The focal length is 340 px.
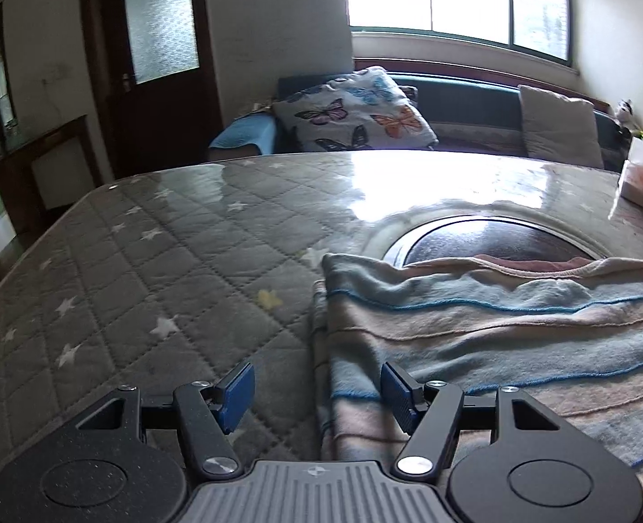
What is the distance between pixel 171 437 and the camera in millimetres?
139

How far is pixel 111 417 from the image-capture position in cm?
7.3

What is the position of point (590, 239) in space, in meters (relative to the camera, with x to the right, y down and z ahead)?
(0.302, -0.032, 0.283)

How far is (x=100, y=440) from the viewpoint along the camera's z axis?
0.186ft

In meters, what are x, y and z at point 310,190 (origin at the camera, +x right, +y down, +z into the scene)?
(-0.013, -0.083, 0.383)

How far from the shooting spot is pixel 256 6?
1.425m

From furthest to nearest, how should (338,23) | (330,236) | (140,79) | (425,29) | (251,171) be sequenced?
(425,29) > (140,79) > (338,23) > (251,171) > (330,236)

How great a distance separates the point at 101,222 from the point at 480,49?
274.8 cm

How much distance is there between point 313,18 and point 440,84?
0.789m

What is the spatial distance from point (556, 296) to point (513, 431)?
0.657ft

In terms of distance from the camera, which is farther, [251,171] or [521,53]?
[521,53]

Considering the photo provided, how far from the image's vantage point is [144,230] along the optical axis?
13.20 inches

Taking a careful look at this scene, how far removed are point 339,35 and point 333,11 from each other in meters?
0.153

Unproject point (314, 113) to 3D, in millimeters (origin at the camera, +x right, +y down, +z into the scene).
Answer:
(-29, -656, 1374)

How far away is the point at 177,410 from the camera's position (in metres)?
0.079

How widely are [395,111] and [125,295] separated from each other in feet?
4.721

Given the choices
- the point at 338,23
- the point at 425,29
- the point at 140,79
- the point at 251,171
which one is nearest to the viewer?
the point at 251,171

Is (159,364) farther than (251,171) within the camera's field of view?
No

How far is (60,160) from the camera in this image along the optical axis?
180.5cm

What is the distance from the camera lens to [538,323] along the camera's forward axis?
0.180 m

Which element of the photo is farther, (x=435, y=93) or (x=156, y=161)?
(x=156, y=161)

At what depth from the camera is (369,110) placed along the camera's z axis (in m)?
1.374

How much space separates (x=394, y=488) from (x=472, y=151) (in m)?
1.869
